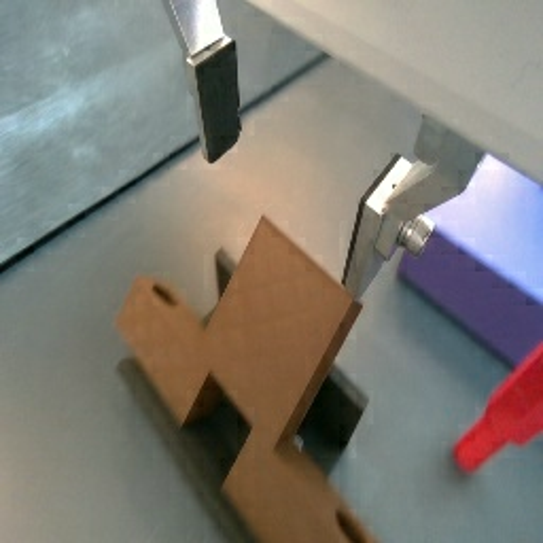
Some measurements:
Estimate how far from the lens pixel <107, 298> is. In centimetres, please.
26.4 centimetres.
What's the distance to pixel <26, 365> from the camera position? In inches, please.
9.2 inches.
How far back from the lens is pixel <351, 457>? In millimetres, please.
211 millimetres.
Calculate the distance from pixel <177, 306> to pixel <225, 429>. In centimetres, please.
6.8 centimetres.
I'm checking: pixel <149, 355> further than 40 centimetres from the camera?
No.
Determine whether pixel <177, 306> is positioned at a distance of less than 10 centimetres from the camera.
No.
